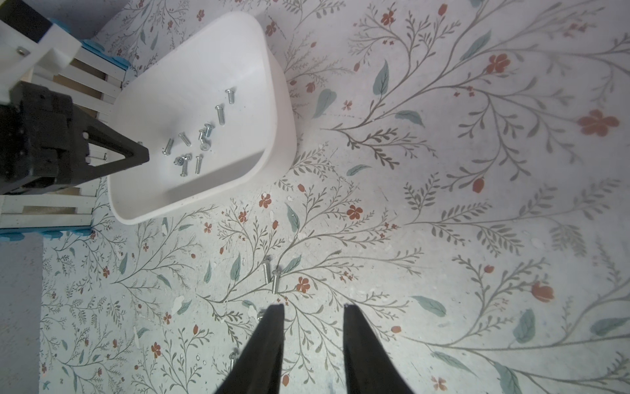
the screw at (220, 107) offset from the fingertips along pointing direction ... 9.5 in
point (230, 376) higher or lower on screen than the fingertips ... Lower
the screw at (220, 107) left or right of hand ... Left
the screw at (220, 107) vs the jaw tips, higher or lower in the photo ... Higher
